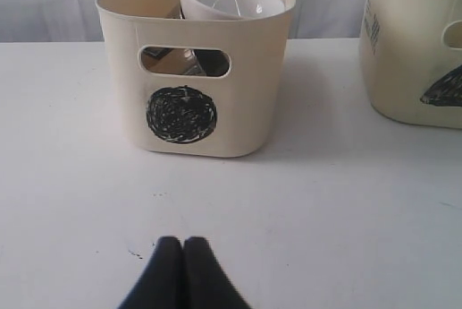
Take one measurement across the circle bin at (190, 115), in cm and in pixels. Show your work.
True size: about 15.4 cm
Edges: (108, 56), (282, 56)
Size in pixels = 282 - 108 = 174 px
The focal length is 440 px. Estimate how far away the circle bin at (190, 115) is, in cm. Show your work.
Distance from the camera = focal length * true size / size in pixels = 440 * 15.4 / 174 = 38.9 cm
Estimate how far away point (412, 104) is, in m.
0.463
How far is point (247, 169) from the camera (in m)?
0.425
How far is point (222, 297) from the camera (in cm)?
8.5
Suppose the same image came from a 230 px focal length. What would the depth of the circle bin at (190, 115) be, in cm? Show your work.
Distance from the camera = focal length * true size / size in pixels = 230 * 15.4 / 174 = 20.4 cm
